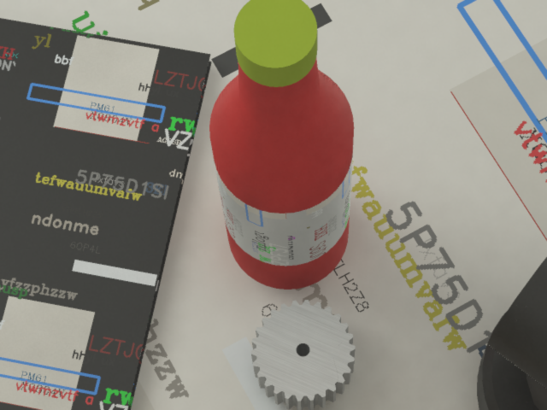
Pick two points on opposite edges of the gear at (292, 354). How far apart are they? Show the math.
Actual size ≈ 4.9 cm
Opposite edges: (251, 354), (354, 354)
Apparent size = 354 − 251 = 103 px
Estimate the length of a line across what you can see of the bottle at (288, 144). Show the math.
Actual size ≈ 5.8 cm
Opposite edges: (211, 144), (352, 144)
Apparent size = 352 − 211 = 141 px
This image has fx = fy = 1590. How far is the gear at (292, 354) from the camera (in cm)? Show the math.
Depth = focal length × actual size ÷ apparent size = 1590 × 4.9 ÷ 103 = 75.6 cm
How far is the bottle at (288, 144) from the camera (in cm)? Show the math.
Depth = focal length × actual size ÷ apparent size = 1590 × 5.8 ÷ 141 = 65.4 cm
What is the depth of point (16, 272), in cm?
77.4
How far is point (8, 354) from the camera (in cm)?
76.0
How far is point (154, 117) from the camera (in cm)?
79.9
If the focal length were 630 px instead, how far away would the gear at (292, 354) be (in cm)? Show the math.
Depth = focal length × actual size ÷ apparent size = 630 × 4.9 ÷ 103 = 30.0 cm
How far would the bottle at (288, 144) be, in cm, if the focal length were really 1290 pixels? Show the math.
Depth = focal length × actual size ÷ apparent size = 1290 × 5.8 ÷ 141 = 53.1 cm
